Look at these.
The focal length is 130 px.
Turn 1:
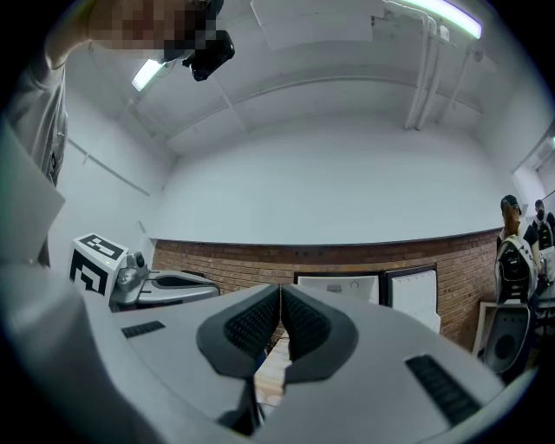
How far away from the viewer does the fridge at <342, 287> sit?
26.7 inches
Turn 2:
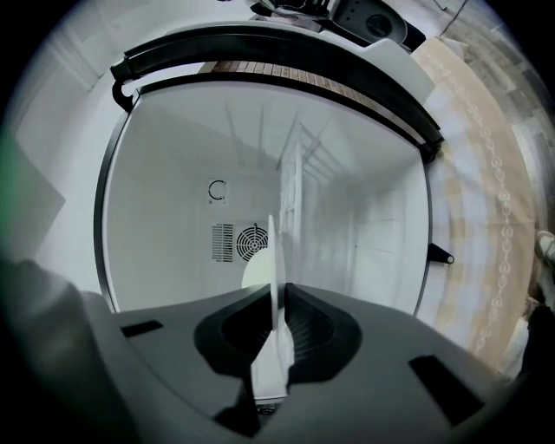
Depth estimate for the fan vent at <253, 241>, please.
11.4 inches
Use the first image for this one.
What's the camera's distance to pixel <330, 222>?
36.3 inches
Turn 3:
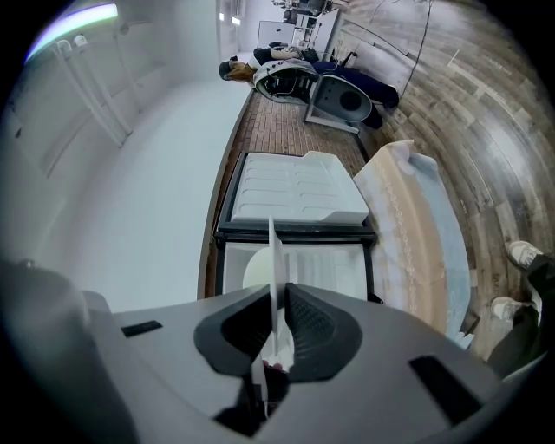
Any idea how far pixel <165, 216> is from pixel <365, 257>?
38.8 inches
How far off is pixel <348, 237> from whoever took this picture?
14.3 inches
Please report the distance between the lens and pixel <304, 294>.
3.3 inches
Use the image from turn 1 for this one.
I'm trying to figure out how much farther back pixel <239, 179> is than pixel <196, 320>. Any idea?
50.3 inches
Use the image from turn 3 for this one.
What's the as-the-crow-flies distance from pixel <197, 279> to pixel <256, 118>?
61.4 inches
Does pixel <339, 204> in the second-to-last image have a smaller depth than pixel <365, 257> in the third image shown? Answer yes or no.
Yes
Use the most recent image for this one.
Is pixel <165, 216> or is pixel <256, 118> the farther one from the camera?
Pixel <256, 118>
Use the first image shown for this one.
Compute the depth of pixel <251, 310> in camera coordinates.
2.6 inches
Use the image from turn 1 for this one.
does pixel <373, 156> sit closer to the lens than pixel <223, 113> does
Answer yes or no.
Yes
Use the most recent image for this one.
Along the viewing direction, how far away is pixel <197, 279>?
21.6 inches
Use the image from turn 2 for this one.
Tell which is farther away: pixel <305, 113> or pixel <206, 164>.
Pixel <206, 164>
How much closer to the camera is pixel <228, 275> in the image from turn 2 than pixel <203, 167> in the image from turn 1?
53.1 inches
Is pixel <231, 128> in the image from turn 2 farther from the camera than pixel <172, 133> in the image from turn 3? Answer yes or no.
No
